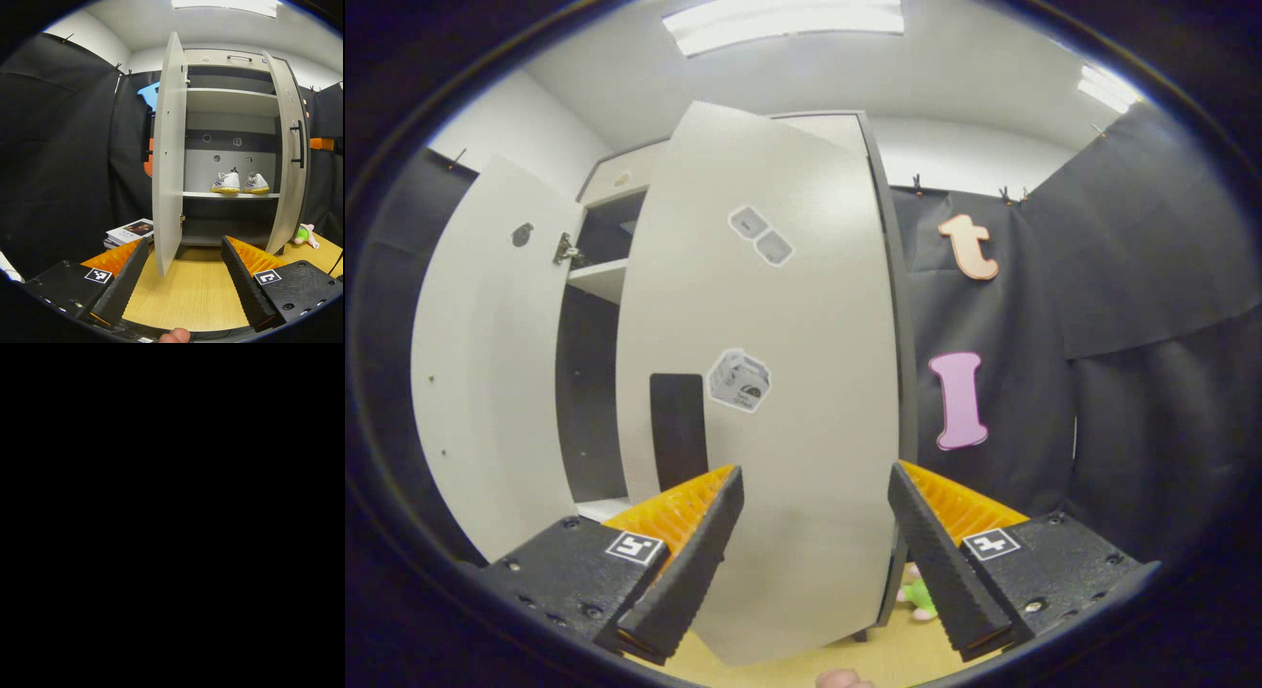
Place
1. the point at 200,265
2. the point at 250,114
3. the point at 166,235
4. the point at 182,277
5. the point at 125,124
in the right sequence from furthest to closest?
the point at 125,124
the point at 250,114
the point at 200,265
the point at 182,277
the point at 166,235

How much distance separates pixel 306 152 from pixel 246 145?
329 millimetres

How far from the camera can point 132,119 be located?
975 mm

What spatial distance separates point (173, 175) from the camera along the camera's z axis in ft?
1.180

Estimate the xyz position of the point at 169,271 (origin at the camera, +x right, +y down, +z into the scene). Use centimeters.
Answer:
(-2.0, 41.3, 44.6)

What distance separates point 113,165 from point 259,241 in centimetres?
92.7

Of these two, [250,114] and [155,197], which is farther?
[250,114]

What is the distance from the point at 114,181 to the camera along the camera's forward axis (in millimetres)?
968

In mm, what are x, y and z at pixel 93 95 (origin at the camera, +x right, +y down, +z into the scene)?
(-501, -524, 745)

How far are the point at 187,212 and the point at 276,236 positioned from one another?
1.612 feet

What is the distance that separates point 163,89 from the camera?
255mm

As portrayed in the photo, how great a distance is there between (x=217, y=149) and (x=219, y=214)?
37.6cm

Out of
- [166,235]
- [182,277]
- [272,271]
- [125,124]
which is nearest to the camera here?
[272,271]

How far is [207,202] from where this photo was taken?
73.0 centimetres

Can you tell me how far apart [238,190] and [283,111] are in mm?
307

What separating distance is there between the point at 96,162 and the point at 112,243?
0.552 m

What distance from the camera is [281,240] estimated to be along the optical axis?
0.342 meters

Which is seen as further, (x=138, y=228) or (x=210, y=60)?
(x=138, y=228)

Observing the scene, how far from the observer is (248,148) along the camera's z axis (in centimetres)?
69.1

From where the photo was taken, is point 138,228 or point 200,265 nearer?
point 200,265

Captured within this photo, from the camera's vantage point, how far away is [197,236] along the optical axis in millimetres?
520

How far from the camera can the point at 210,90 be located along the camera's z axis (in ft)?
1.587

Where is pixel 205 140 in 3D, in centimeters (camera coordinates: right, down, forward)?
(16.9, -18.0, 73.8)
